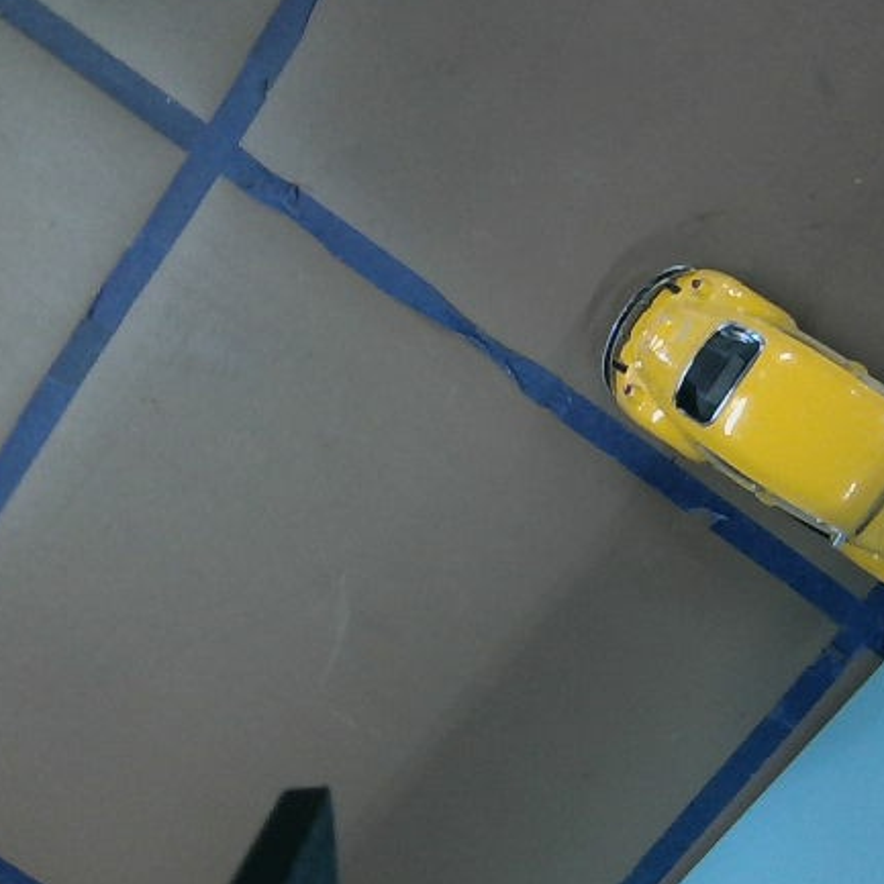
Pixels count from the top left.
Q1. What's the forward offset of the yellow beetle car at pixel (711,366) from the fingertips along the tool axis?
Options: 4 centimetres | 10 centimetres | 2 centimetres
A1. 10 centimetres

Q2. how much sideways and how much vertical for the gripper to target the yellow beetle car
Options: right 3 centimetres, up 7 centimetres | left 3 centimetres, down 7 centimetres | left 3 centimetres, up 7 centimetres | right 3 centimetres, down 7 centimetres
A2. right 3 centimetres, up 7 centimetres

